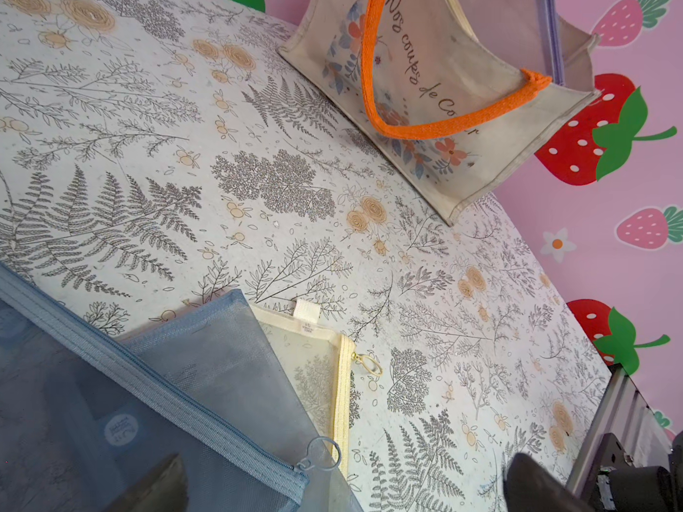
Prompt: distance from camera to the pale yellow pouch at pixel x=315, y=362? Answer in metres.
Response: 0.26

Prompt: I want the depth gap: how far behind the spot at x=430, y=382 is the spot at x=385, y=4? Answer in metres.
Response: 0.05

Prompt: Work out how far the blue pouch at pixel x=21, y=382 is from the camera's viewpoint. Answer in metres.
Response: 0.17

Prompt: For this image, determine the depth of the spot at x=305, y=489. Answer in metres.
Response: 0.21

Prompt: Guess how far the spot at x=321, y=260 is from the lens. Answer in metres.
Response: 0.32

